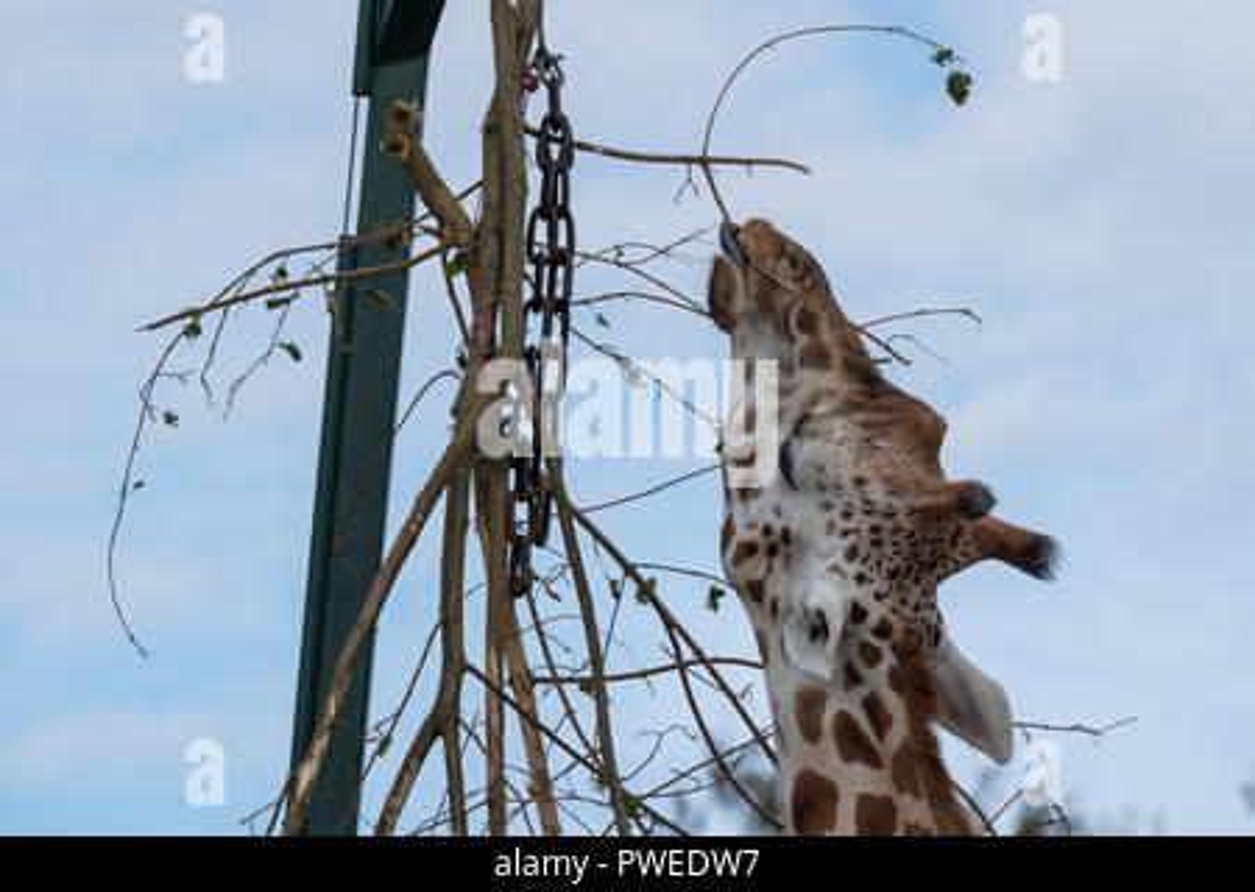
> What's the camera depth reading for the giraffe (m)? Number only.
4.0
